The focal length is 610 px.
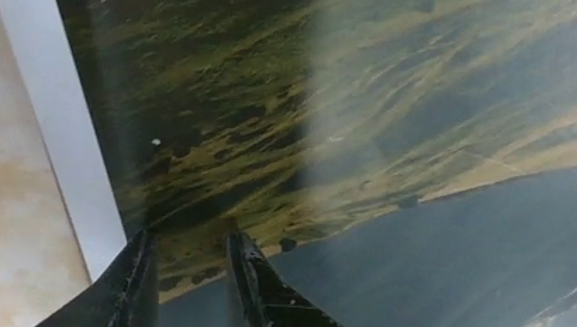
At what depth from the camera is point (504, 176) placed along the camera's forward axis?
0.15 m

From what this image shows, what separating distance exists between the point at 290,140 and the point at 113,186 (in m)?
0.04

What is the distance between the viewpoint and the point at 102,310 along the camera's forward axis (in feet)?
0.30

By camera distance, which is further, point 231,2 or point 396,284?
point 396,284

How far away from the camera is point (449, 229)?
0.15 metres

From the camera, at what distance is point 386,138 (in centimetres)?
14.4

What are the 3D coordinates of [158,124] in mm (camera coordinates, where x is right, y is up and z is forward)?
(-30, 9, 138)

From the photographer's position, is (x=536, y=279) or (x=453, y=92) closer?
(x=453, y=92)

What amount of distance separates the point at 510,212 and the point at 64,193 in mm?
108

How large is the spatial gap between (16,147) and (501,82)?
0.369 feet

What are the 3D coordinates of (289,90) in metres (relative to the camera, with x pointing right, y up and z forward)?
(0.000, 0.016, 0.138)

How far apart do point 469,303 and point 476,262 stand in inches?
0.48

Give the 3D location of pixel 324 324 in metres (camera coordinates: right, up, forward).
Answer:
(0.005, -0.024, 0.092)

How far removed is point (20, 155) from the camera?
0.462ft

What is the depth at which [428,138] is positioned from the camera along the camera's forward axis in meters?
0.14

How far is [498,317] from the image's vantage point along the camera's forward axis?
0.17 metres

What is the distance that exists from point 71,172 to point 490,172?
9.9 cm

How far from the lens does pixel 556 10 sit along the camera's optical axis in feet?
0.44

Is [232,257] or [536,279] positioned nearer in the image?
[232,257]

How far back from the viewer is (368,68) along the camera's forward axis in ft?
0.45
